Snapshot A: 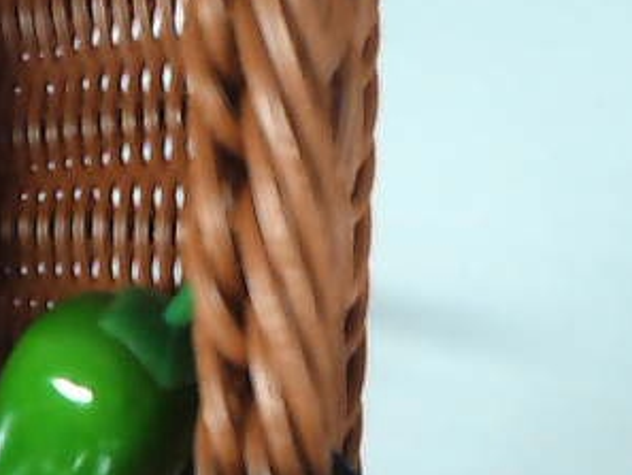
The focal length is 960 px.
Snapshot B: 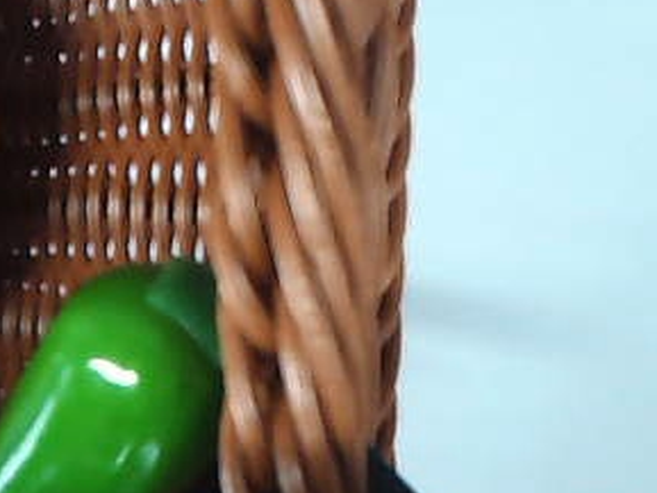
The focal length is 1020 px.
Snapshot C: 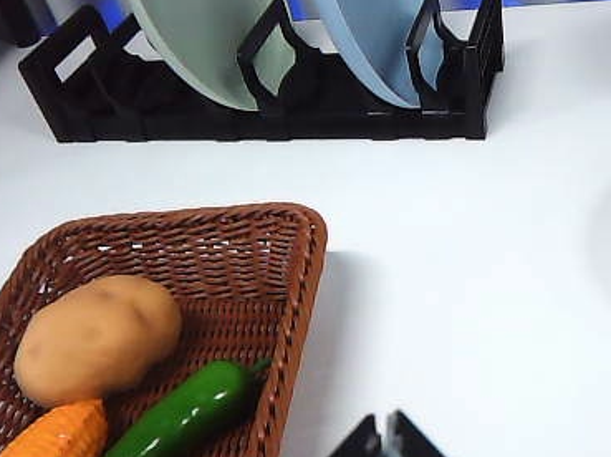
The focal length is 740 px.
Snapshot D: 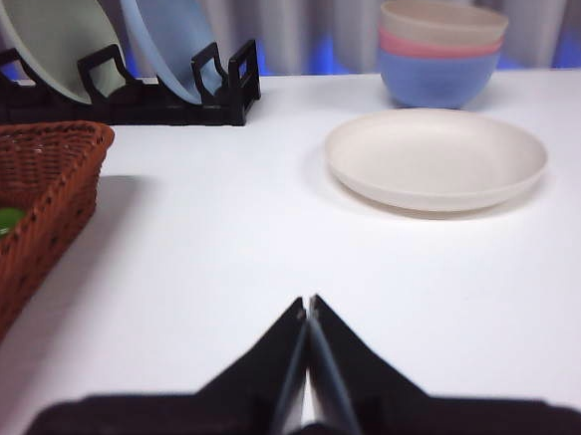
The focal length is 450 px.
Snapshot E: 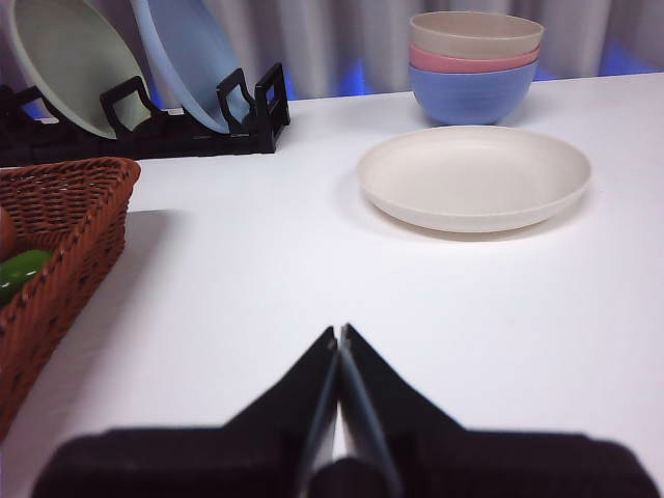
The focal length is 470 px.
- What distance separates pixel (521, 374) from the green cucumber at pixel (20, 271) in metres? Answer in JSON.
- {"answer_m": 0.308}
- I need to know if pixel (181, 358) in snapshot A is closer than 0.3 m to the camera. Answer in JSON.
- {"answer": true}
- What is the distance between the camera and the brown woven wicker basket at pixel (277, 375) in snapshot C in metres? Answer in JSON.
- {"answer_m": 0.356}
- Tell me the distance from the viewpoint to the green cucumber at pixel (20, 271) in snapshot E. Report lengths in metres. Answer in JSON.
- {"answer_m": 0.299}
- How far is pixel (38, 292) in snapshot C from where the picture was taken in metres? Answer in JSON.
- {"answer_m": 0.477}
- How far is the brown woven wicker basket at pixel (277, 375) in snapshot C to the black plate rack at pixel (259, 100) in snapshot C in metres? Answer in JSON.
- {"answer_m": 0.328}
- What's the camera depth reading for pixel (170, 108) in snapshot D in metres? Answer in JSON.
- {"answer_m": 0.560}
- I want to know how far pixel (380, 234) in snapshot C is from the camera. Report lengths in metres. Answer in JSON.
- {"answer_m": 0.523}
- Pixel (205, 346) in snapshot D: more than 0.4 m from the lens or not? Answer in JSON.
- {"answer": false}
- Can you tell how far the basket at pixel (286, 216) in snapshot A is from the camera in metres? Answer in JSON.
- {"answer_m": 0.097}
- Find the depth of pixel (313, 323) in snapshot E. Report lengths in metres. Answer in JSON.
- {"answer_m": 0.297}
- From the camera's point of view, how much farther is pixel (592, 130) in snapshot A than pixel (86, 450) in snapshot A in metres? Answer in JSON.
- {"answer_m": 0.162}
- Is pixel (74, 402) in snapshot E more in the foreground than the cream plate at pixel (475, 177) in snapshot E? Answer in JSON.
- {"answer": true}
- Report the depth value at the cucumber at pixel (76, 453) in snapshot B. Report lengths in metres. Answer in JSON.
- {"answer_m": 0.132}
